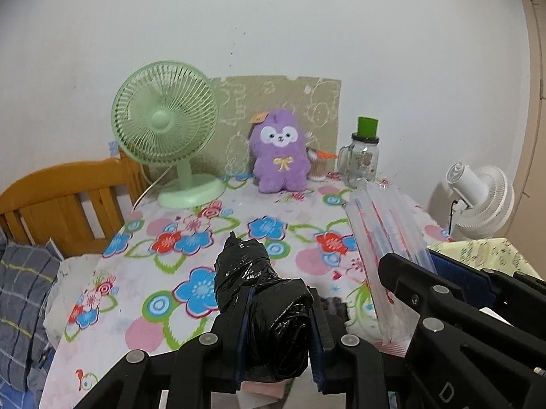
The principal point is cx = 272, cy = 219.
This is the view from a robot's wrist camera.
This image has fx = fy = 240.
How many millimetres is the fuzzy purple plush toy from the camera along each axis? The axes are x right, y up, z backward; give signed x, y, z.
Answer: (2, 220, -557)
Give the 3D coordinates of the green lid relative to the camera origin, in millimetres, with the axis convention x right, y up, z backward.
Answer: (227, 259, -525)
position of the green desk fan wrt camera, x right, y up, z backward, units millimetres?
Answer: (-199, 219, -364)
